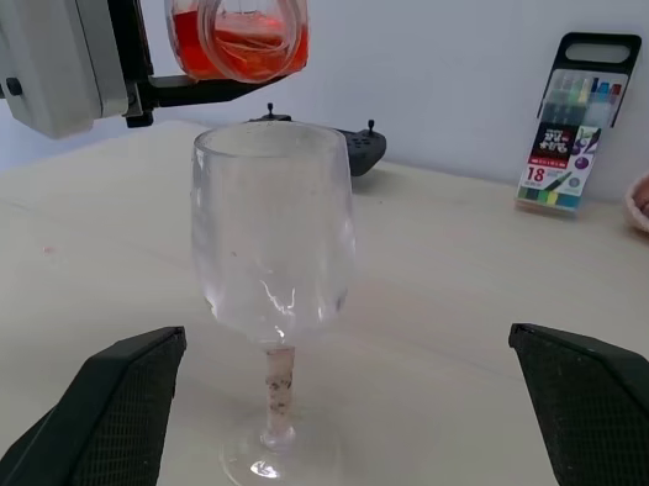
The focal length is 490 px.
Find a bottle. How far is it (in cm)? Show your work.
Position in the image: (252, 42)
Opposite edges: (170, 41), (307, 41)
Span in pixels = 307 − 170 = 137 px
Actual span ≈ 5.4 cm
Distance from the camera = focal length × actual span ÷ span in pixels = 490 × 5.4 ÷ 137 = 19.3 cm
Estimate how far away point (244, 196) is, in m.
0.169
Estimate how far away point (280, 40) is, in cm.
19.2
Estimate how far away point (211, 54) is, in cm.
18.7
